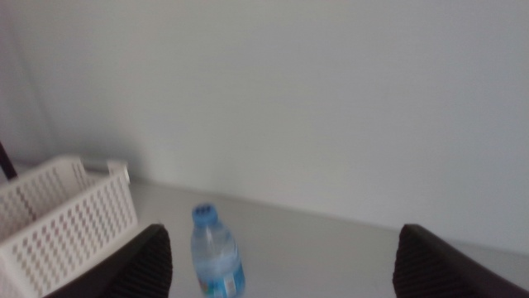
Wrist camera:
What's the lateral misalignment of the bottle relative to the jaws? 6.6 cm to the left or so.
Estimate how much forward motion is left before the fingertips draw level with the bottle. That'd be 29.3 cm.
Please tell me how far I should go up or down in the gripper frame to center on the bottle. Offset is 22.7 cm down.
